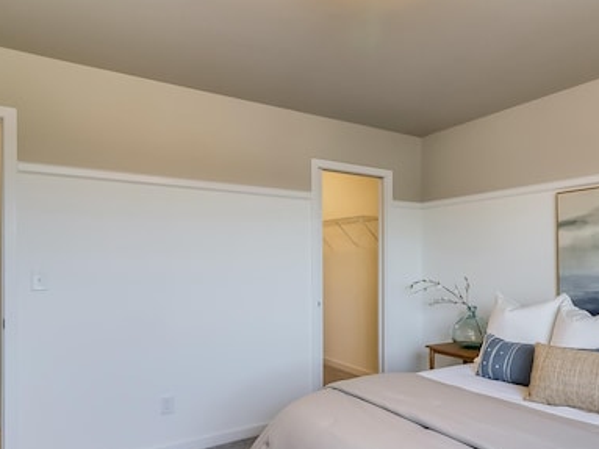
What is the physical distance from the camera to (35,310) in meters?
2.83

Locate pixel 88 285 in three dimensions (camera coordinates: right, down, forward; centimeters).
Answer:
(-125, 38, 296)

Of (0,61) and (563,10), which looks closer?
(563,10)

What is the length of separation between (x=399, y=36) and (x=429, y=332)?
2.61 metres

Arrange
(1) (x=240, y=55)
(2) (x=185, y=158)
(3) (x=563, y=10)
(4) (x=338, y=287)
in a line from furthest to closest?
(4) (x=338, y=287) > (2) (x=185, y=158) > (1) (x=240, y=55) > (3) (x=563, y=10)

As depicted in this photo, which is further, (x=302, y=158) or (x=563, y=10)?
(x=302, y=158)

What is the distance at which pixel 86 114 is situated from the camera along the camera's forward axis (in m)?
3.06

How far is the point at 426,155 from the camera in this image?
4.21m

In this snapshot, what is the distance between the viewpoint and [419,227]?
13.7 feet

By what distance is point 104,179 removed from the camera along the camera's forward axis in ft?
10.0

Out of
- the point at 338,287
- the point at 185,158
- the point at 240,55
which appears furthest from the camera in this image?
the point at 338,287

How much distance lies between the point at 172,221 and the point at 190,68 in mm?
966

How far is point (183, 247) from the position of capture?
3224mm

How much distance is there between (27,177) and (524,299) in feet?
10.6

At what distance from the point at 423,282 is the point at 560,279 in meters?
1.39

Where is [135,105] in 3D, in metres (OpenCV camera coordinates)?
(-1.02, -0.74, 3.19)

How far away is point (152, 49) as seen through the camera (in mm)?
2765

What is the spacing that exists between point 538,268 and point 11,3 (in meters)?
3.30

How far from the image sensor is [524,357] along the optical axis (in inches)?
89.5

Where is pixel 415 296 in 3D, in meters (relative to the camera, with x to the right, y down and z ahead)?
(1.08, 0.67, 4.09)

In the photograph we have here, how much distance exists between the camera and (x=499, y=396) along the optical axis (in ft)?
6.72

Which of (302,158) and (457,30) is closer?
(457,30)

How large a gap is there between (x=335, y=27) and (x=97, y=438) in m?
2.74
